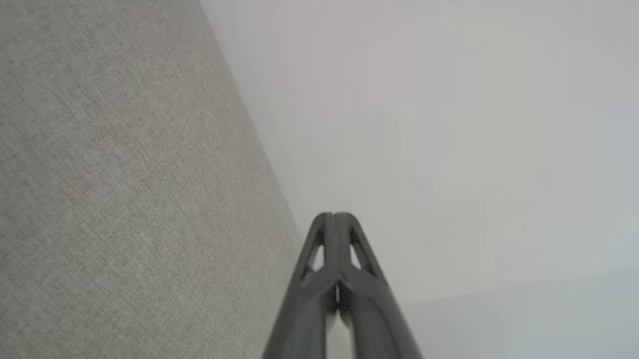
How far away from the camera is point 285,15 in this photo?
1.770 feet

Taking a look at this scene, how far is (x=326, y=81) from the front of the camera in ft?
1.937

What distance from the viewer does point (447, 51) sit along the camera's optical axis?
1.765 ft

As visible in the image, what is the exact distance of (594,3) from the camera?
1.472 ft

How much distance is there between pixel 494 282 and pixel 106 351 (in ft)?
2.715

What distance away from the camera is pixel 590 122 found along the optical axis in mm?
541

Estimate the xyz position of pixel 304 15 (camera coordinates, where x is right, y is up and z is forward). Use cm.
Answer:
(-2.2, 25.1, 53.7)

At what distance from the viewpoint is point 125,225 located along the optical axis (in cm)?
20.9

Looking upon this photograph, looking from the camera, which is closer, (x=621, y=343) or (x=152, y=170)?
(x=152, y=170)

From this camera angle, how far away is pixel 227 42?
566 mm

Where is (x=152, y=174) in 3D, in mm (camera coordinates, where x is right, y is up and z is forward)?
(-108, 4, 238)

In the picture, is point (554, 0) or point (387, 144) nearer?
point (554, 0)

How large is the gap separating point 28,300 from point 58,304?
0.044 feet

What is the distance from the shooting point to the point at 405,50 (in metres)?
0.547

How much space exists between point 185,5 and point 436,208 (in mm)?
565

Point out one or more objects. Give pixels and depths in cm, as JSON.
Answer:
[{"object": "grey fabric", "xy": [56, 209], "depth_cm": 17.4}]

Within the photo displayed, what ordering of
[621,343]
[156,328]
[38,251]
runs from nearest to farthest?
1. [38,251]
2. [156,328]
3. [621,343]

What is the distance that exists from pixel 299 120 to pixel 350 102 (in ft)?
0.314
